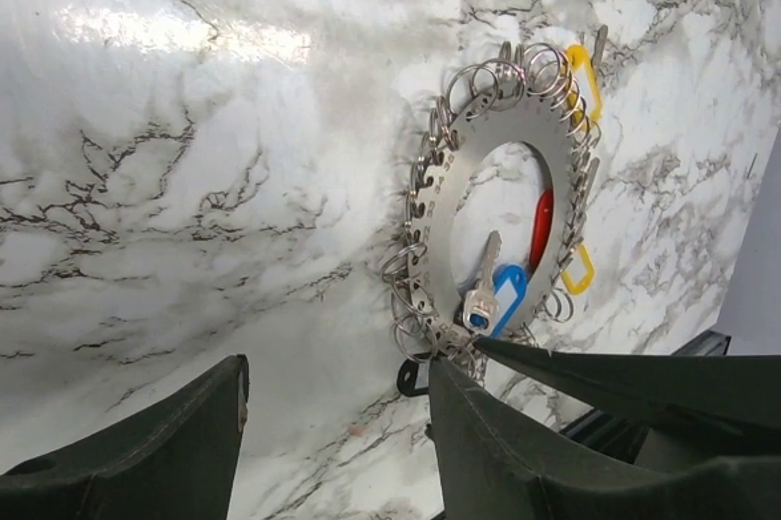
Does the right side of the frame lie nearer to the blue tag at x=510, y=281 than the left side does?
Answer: yes
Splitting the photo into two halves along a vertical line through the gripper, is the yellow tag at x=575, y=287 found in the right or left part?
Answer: right
